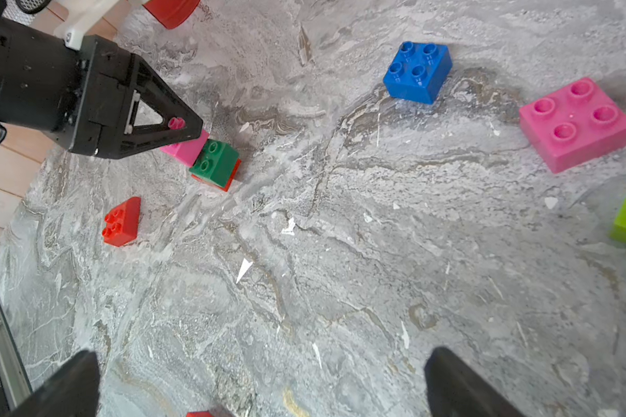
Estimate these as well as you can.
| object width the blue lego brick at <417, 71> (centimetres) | 3.6 |
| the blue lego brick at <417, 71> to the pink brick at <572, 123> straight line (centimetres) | 8.9 |
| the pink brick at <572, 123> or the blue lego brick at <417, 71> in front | pink brick |
